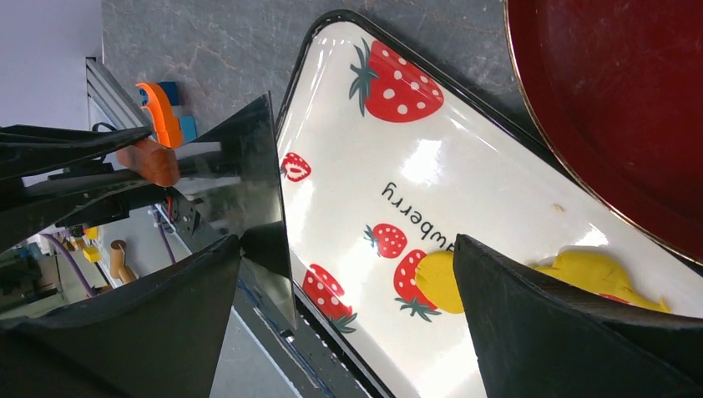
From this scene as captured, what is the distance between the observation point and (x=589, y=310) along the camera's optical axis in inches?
2.83

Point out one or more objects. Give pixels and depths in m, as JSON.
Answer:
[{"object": "wrapper", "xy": [439, 282], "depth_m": 0.285}]

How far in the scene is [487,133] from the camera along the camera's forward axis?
0.23 meters

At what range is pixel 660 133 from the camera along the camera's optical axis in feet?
0.60

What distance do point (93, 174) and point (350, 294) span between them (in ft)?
0.78

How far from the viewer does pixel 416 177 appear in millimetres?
279

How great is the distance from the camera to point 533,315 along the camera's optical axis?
0.277ft

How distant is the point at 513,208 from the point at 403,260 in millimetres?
105

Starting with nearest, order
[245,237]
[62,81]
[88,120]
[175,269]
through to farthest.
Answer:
[175,269], [245,237], [62,81], [88,120]

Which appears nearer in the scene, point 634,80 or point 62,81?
point 634,80

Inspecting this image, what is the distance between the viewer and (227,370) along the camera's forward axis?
0.61 metres

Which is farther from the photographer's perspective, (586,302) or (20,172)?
(20,172)

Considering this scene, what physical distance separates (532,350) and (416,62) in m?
0.20

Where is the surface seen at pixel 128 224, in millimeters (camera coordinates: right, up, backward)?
(-451, -51, -724)

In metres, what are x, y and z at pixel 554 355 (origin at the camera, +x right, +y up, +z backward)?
(0.043, -0.033, -0.076)

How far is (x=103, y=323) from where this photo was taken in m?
0.07

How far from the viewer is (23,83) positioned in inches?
24.32

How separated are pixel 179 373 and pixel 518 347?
0.09 meters
